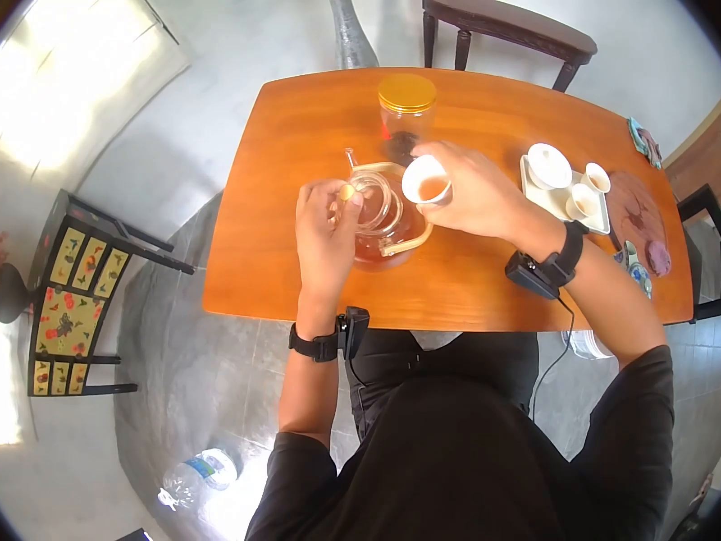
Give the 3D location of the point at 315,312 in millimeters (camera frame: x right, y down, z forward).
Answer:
(-48, 45, 295)

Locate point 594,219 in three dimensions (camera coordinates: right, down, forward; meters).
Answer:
(0.452, -0.103, 0.386)

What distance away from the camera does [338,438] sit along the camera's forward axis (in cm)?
105.8

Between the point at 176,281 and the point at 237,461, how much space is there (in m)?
1.051

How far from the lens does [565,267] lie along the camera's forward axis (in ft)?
0.685

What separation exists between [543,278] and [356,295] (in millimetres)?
268

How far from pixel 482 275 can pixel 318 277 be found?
10.19 inches

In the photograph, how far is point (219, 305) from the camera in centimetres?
46.1

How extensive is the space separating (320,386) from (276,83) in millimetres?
692

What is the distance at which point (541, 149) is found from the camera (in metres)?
0.371

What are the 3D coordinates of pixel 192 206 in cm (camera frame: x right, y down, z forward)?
(-95.3, -37.1, 133.8)

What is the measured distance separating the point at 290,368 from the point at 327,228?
0.174m

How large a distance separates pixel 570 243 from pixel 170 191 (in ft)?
4.994

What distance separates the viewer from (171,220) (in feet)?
4.357

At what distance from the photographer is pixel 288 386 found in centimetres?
32.1

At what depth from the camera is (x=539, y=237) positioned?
0.219 metres

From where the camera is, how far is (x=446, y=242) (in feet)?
1.379

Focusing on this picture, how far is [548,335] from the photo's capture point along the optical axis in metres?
0.988
